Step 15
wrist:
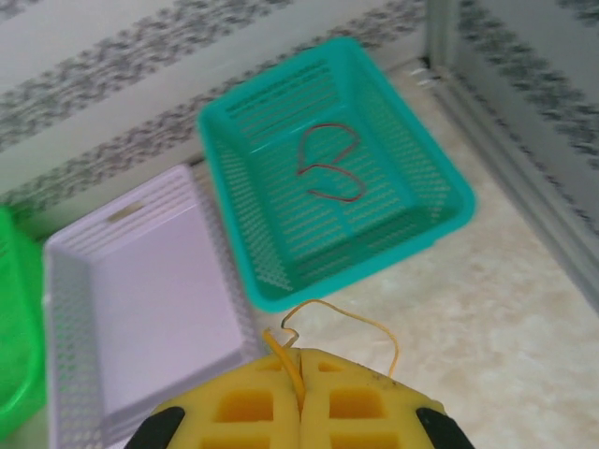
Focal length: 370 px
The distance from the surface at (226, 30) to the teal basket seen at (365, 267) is 0.383 m.
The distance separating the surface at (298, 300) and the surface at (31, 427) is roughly 0.460 m.
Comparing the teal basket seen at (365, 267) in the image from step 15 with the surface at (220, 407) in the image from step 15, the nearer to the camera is the surface at (220, 407) in the image from step 15.
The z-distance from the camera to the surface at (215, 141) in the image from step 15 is 0.542 m.
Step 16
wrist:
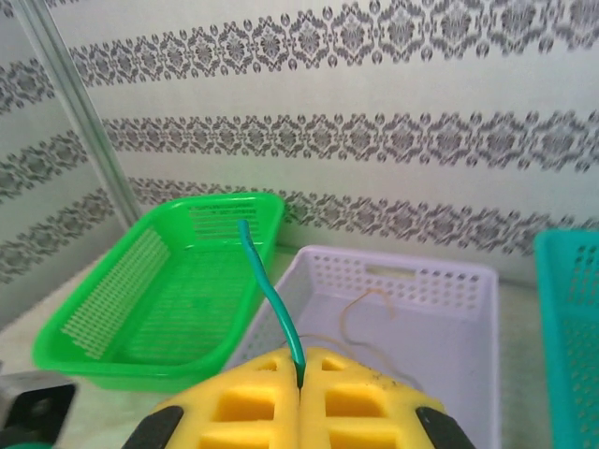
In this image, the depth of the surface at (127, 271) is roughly 0.590 m.
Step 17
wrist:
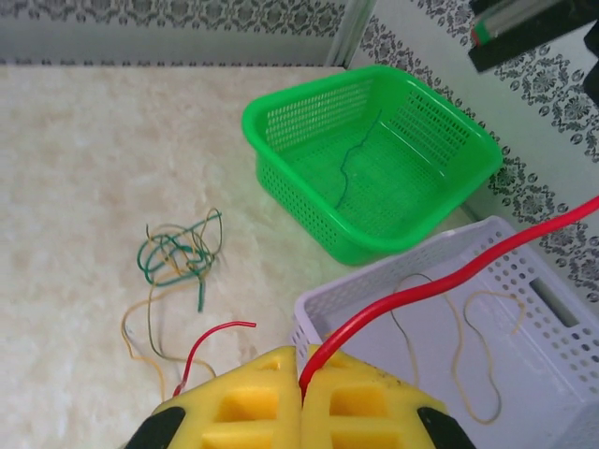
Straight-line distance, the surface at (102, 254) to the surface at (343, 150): 0.391 m.
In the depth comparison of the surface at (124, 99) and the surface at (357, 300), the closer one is the surface at (357, 300).
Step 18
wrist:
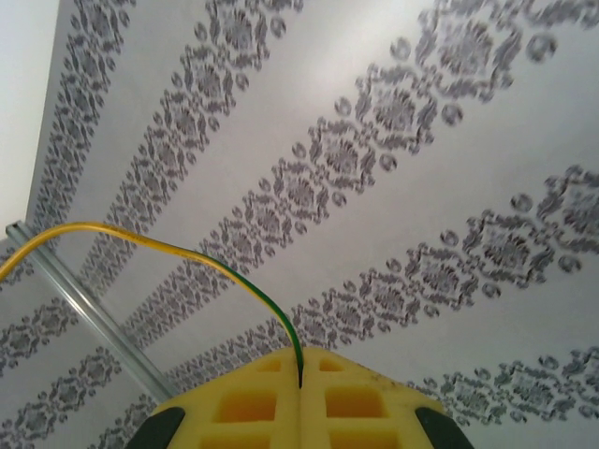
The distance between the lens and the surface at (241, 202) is 0.400 m.
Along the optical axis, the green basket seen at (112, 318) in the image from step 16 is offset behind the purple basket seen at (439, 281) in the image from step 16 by 0.075 m.
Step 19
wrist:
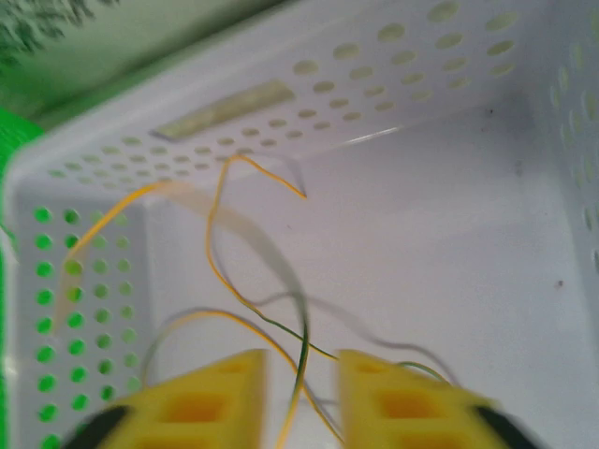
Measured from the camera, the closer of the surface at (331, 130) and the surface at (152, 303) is the surface at (331, 130).
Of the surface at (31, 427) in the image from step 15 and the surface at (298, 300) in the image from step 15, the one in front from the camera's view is the surface at (298, 300) in the image from step 15.
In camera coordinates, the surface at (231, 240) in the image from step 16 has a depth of 0.702 m.
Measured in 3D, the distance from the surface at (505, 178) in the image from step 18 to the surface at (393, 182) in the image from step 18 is 0.080 m.
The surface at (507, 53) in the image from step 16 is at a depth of 0.396 m.
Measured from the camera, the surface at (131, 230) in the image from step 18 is 0.552 m away.
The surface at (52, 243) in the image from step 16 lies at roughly 0.735 m from the camera.
